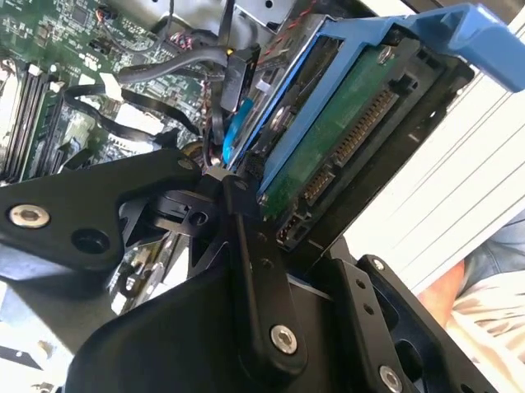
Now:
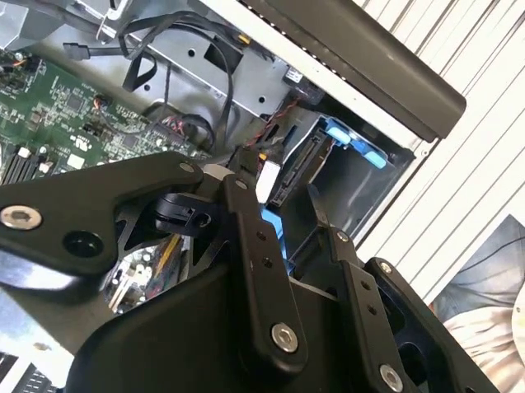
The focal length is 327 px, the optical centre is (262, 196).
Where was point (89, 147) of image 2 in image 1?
[98, 66]
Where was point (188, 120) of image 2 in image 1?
[197, 36]
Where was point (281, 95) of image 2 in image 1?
[292, 0]
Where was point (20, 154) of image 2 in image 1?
[30, 71]
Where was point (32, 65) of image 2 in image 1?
out of view
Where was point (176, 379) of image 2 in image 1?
on the gripper
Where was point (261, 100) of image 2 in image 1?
[268, 4]
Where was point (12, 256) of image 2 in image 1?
on the gripper
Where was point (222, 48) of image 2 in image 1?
out of view
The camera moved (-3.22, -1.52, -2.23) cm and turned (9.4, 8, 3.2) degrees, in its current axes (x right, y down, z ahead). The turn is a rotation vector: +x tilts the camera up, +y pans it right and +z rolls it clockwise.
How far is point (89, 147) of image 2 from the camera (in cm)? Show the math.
Same point in image 1: (98, 66)
Lens distortion: small
Without the rotation = (98, 66) rotated by (-9.4, -8, -3.2) degrees = (40, 127)
Disparity in x = 40 - 89 = -49 px
Pixels from centre = 40 - 262 = -222 px
Depth = (focal length * move right - pixels from centre * move ahead) / disparity = (327 * (-3.22) - (-222) * (-2.23)) / (-49) = (-1052.94 - 495.06) / (-49) = -1548 / (-49) = 31.6 cm
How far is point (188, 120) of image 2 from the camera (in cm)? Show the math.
Same point in image 1: (197, 36)
Lens distortion: small
Without the rotation = (197, 36) rotated by (-9.4, -8, -3.2) degrees = (146, 98)
Disparity in x = 146 - 188 = -42 px
Pixels from centre = 146 - 262 = -116 px
Depth = (focal length * move right - pixels from centre * move ahead) / disparity = (327 * (-3.22) - (-116) * (-2.23)) / (-42) = (-1052.94 - 258.68) / (-42) = -1311.62 / (-42) = 31.2 cm
